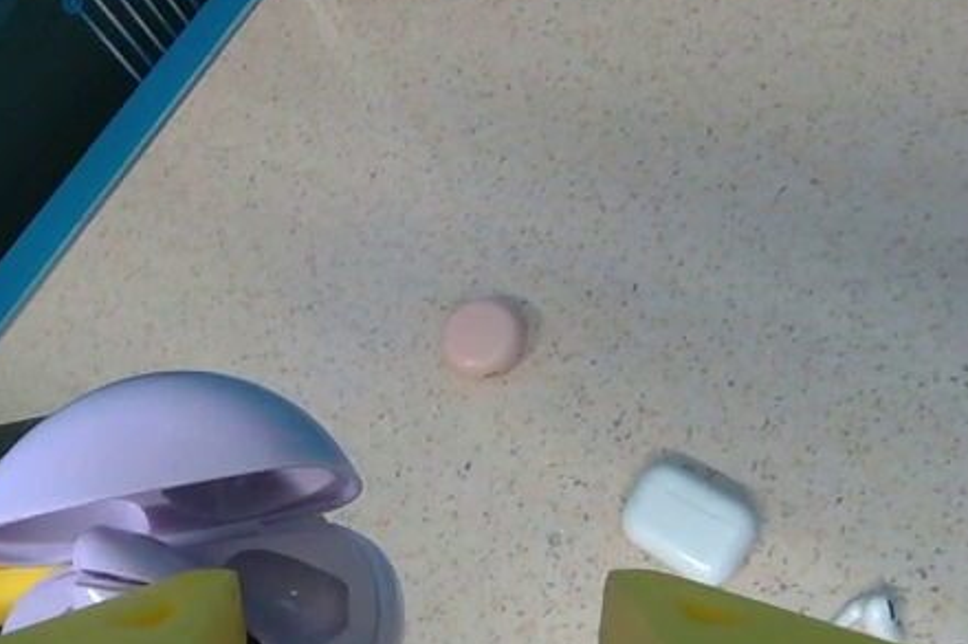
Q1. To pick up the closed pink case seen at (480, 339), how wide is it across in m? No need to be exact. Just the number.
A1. 0.05

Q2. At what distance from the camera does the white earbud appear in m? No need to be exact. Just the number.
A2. 0.37

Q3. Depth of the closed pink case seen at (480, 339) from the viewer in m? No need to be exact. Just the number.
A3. 0.50

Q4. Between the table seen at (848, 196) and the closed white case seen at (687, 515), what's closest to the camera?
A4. closed white case

